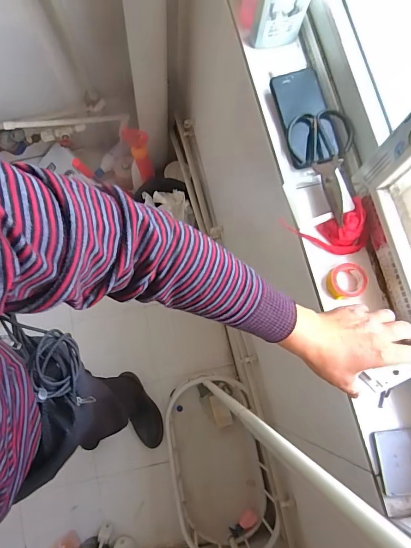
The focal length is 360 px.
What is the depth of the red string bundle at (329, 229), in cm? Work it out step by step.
Edge pixels: (285, 227), (361, 199)
Real size: about 12.8 cm
Size in pixels = sqrt((361 - 285)^2 + (227 - 199)^2) = 81 px
Depth = focal length * real size / size in pixels = 360 * 12.8 / 81 = 56.9 cm
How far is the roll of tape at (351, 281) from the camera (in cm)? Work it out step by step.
Edge pixels: (324, 281), (368, 281)
Real size: about 6.8 cm
Size in pixels = 368 - 324 = 44 px
Depth = focal length * real size / size in pixels = 360 * 6.8 / 44 = 55.6 cm
